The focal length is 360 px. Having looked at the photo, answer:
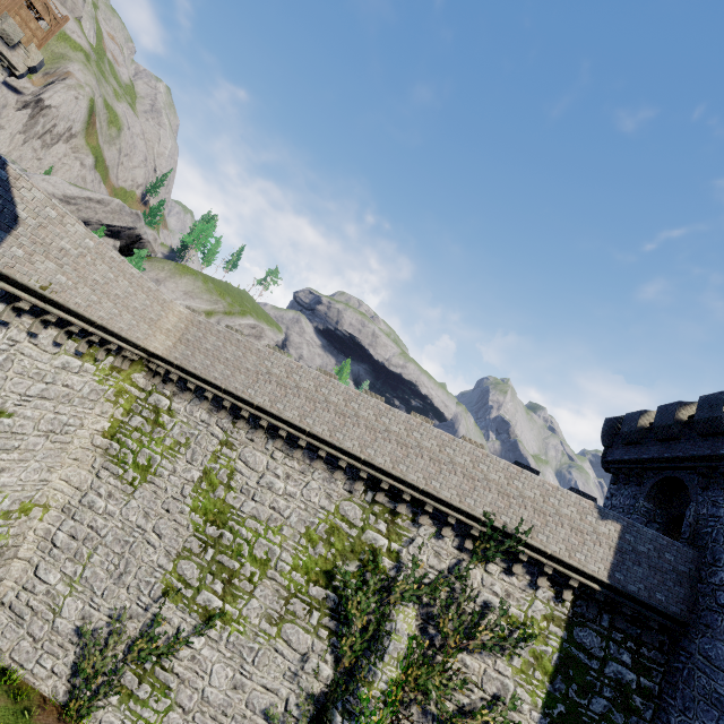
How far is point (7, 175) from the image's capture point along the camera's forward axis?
31.5 feet

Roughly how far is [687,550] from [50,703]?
24940mm

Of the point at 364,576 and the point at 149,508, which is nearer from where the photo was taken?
the point at 364,576

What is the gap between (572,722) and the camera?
13.0m

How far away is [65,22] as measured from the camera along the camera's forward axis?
37000 millimetres

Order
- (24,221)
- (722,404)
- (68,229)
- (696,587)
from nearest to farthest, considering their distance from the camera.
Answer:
(24,221), (68,229), (696,587), (722,404)

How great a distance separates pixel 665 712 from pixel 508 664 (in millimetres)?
5316

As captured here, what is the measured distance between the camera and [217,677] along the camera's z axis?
13820 millimetres

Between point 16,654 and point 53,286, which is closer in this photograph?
point 53,286

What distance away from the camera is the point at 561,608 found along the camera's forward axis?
14.0m

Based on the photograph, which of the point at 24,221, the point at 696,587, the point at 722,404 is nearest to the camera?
the point at 24,221

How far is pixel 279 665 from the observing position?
13836mm

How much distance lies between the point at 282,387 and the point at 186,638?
10434 mm

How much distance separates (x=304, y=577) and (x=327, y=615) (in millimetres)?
1639

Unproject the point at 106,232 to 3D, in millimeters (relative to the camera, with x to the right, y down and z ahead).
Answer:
(-34552, -17544, 49031)

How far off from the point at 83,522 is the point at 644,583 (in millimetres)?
22870

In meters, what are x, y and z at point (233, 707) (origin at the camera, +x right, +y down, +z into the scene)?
(-4.80, 12.91, 13.52)

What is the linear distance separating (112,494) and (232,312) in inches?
1799

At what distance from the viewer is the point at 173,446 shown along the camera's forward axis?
16453 millimetres

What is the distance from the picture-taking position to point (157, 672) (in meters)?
13.9

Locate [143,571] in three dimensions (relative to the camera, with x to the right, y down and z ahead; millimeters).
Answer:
(-9070, 8695, 15000)

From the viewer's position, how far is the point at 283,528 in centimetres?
1524
